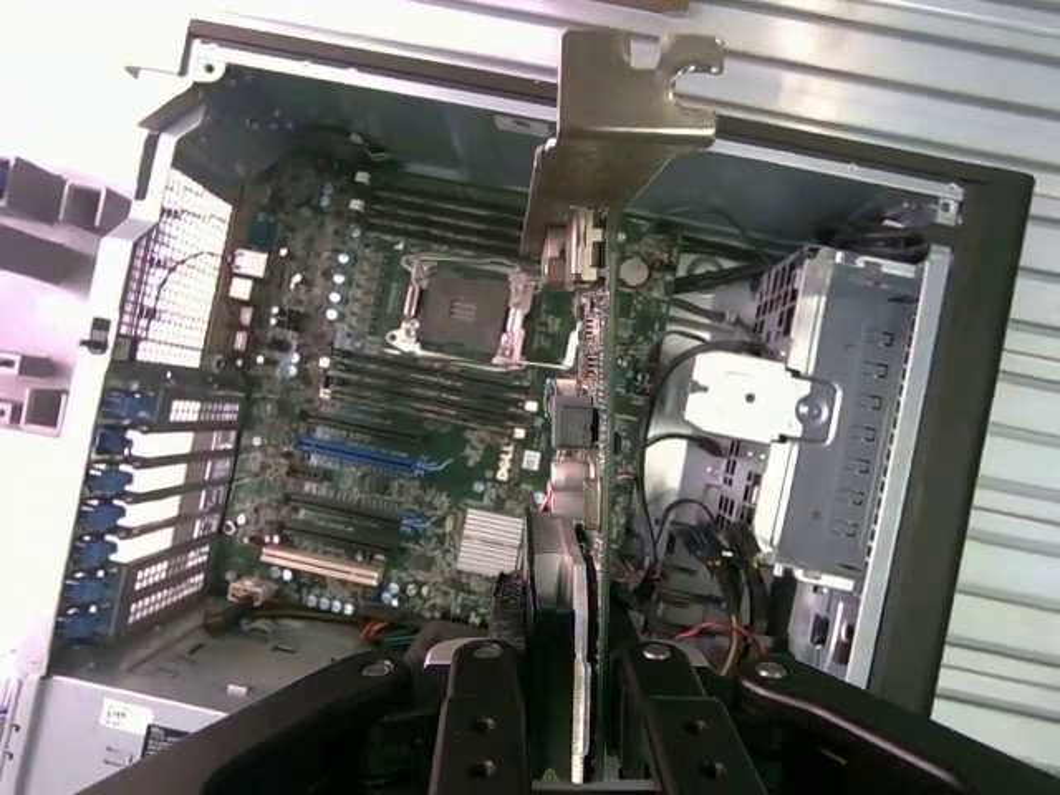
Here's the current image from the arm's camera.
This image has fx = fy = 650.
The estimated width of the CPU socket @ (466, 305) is 3 inches.
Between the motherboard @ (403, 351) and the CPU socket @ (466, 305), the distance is 2 inches.
